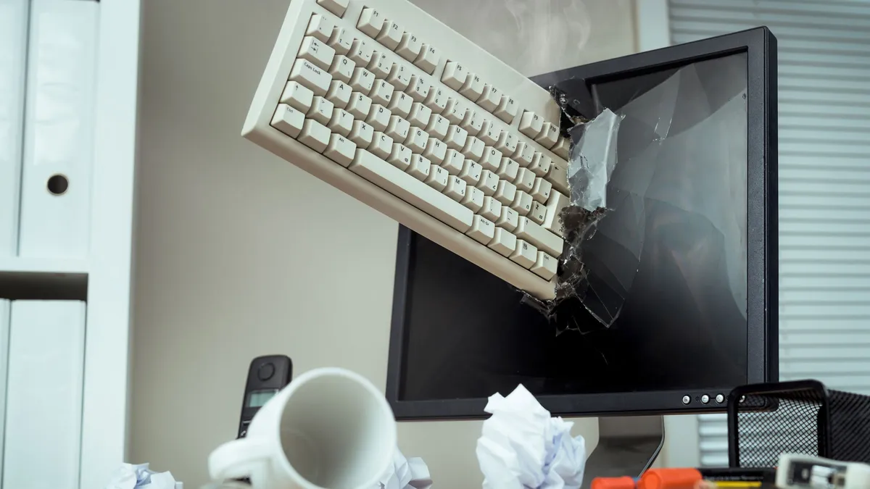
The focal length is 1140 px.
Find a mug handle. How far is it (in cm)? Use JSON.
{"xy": [238, 458], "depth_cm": 75.1}
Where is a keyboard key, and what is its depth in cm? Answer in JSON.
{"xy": [412, 190], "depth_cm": 106.5}
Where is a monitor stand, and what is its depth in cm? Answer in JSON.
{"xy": [625, 446], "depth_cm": 116.2}
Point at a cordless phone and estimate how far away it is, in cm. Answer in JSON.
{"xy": [262, 385], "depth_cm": 110.9}
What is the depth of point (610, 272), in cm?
112.2
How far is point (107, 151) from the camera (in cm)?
106.0
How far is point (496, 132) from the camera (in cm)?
112.2
